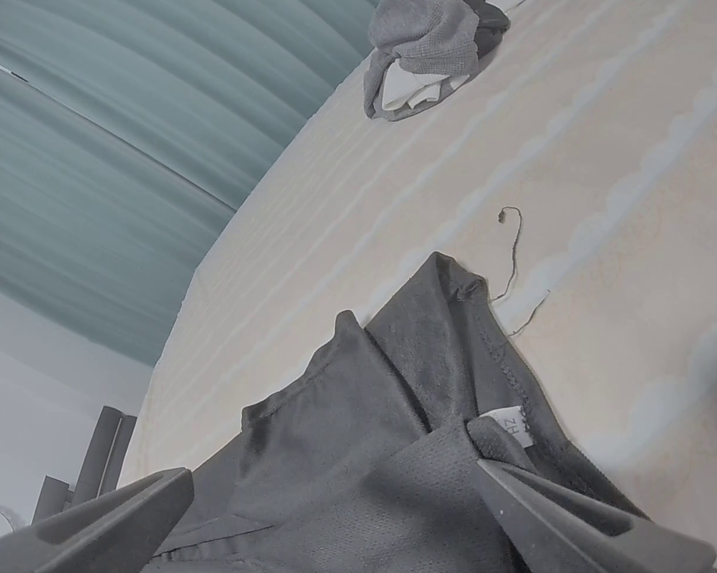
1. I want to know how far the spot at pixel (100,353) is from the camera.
The spot at pixel (100,353) has a depth from the camera of 188.1 centimetres.
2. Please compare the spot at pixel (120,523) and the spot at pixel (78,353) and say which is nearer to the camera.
In this photo, of the spot at pixel (120,523) and the spot at pixel (78,353), the one closer to the camera is the spot at pixel (120,523).
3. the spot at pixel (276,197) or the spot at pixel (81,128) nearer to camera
Of the two, the spot at pixel (276,197) and the spot at pixel (81,128), the one nearest the camera is the spot at pixel (276,197).
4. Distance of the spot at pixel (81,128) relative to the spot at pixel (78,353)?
The spot at pixel (81,128) lies at a distance from the spot at pixel (78,353) of about 167.4 centimetres.
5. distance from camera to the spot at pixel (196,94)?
The camera sees the spot at pixel (196,94) at a depth of 114.0 centimetres.
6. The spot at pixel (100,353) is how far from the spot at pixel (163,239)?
The spot at pixel (163,239) and the spot at pixel (100,353) sit about 126.0 centimetres from each other.
